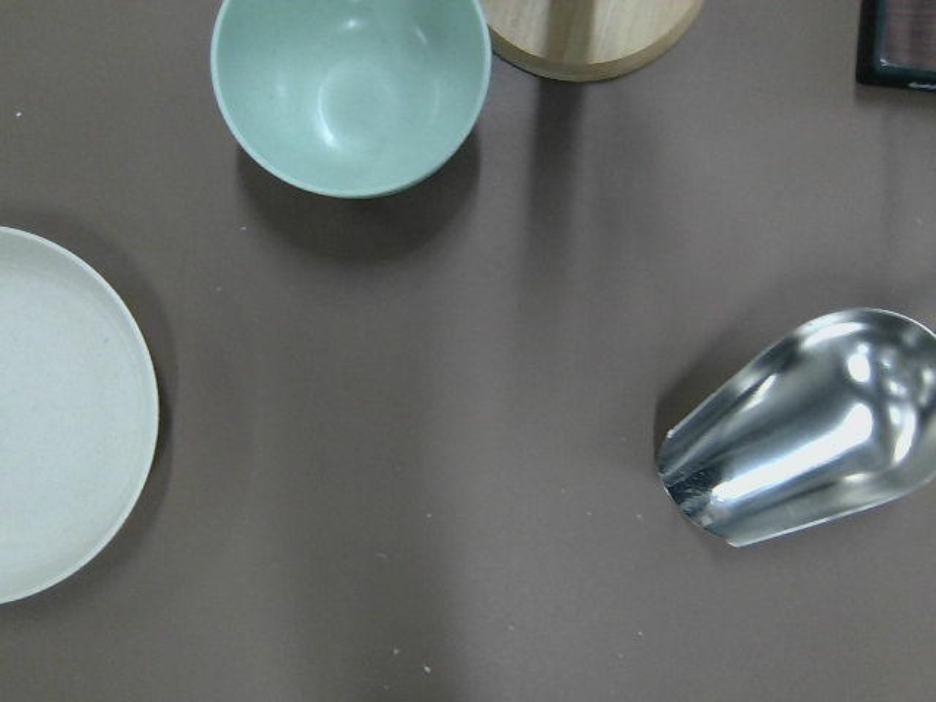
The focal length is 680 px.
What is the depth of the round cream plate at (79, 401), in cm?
35.9
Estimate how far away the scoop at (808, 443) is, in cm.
35.5
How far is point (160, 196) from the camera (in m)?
0.38
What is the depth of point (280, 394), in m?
0.38
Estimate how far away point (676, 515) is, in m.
0.37
